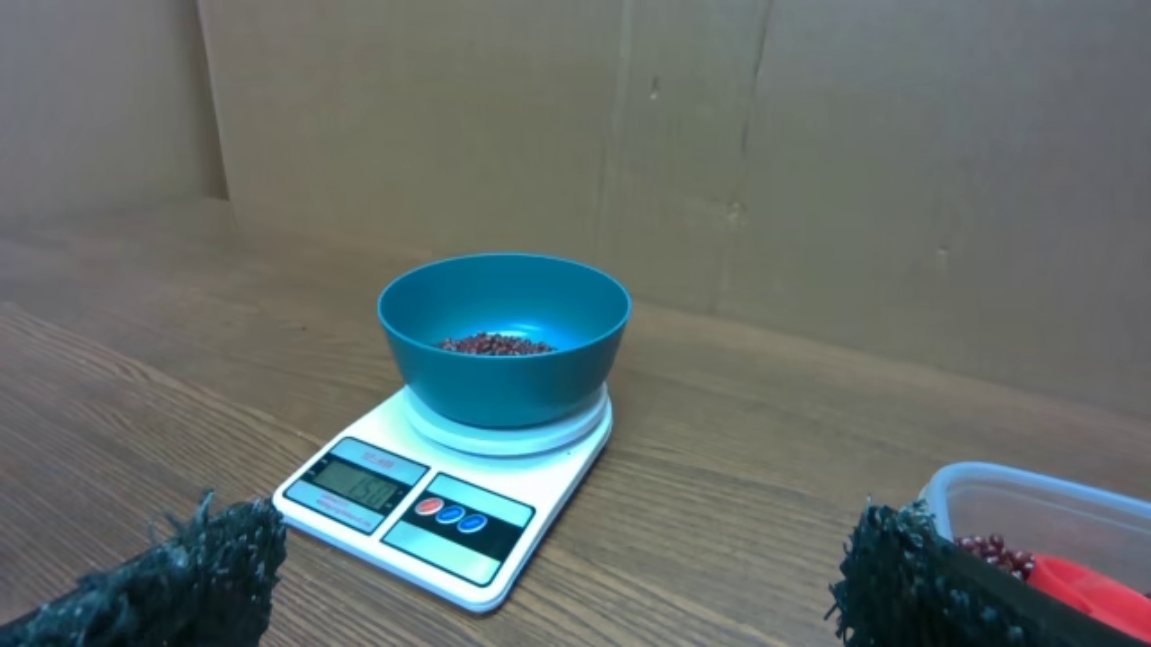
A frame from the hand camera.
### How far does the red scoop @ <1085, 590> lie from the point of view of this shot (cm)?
roughly 26.3 cm

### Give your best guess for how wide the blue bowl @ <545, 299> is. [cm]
roughly 13.6 cm

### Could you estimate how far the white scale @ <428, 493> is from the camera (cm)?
roughly 33.8 cm

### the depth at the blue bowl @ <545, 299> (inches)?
roughly 18.3 in

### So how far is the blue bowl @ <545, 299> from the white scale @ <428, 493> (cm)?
roughly 18.5 cm

